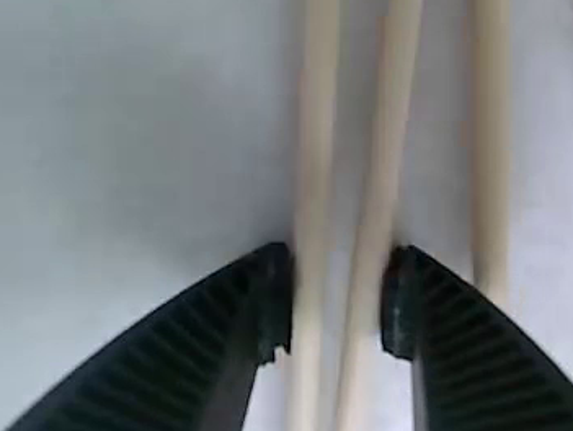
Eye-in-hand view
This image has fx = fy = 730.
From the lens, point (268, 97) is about 5.0 inches away.
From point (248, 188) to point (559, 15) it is 2.4 inches.
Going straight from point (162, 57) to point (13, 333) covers 2.2 inches.
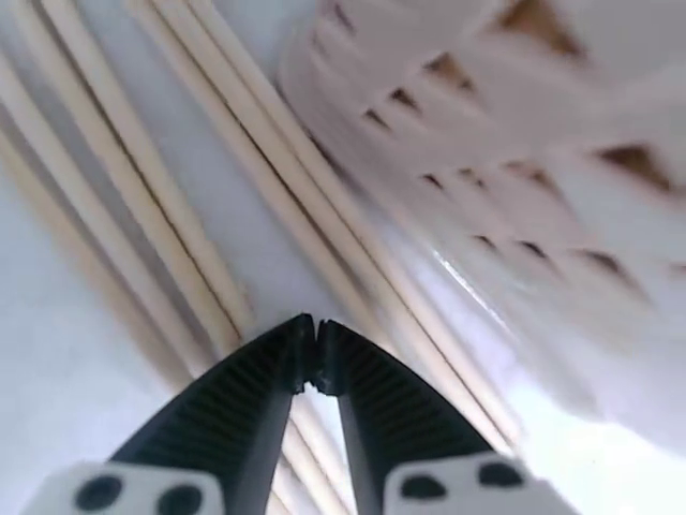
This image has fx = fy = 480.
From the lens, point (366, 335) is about 5.2 inches away.
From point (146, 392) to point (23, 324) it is 1.3 inches.
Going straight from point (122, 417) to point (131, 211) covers 2.0 inches.
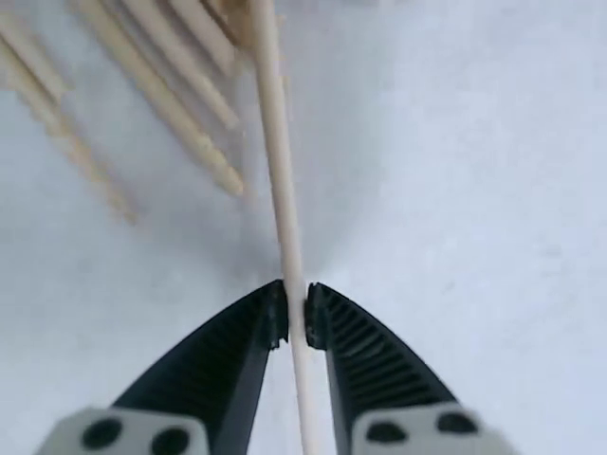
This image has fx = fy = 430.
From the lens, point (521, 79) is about 4.8 inches away.
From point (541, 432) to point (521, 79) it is 5.5 inches.
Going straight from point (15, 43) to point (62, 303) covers 2.9 inches.
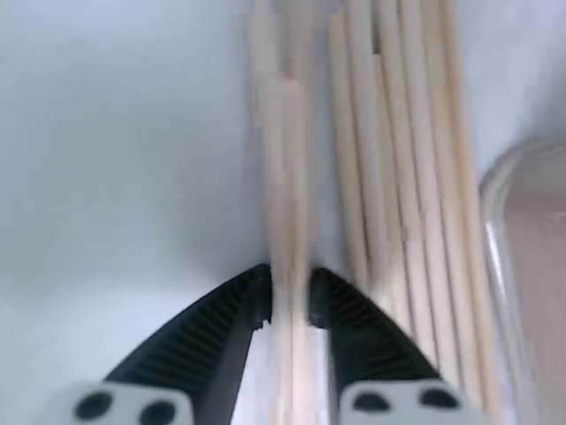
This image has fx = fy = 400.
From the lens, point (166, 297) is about 5.5 inches away.
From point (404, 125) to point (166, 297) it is 3.9 inches.
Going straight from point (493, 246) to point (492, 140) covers 1.5 inches.
